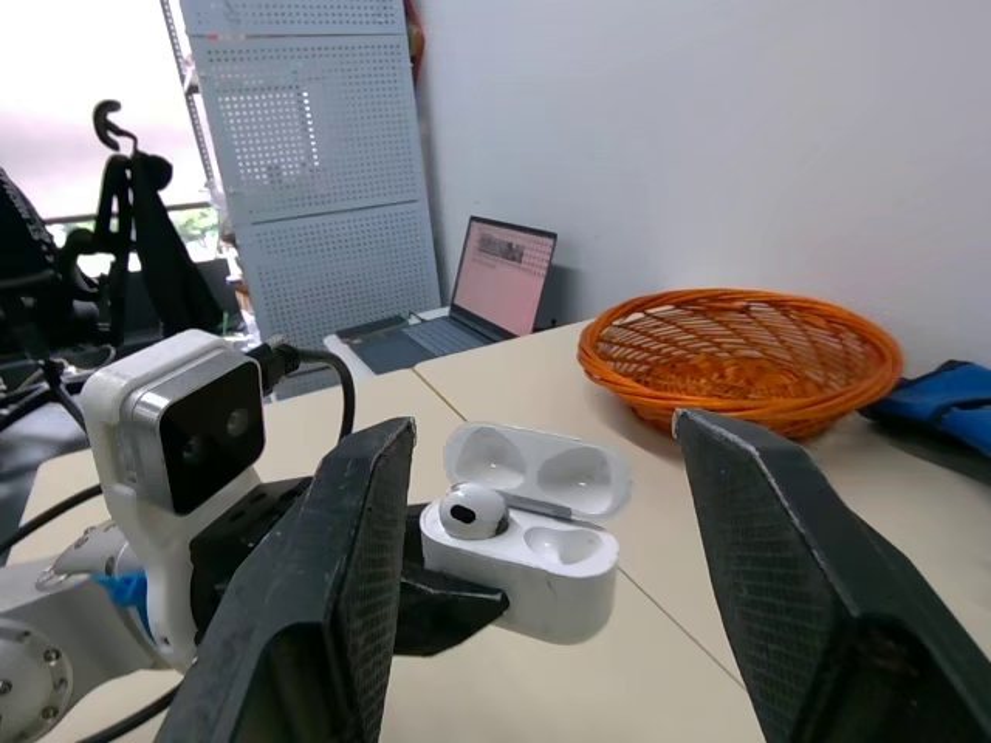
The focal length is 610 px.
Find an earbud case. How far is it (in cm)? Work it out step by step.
Location: (562, 483)
Edge pixels: (503, 625), (543, 433)
Apparent size = sqrt((543 - 503)**2 + (625 - 433)**2) = 196 px
Real size ~ 5.7 cm
Depth = focal length * real size / apparent size = 610 * 5.7 / 196 = 17.7 cm
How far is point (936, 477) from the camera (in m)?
0.480
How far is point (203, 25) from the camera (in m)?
1.218
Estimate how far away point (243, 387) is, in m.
0.213
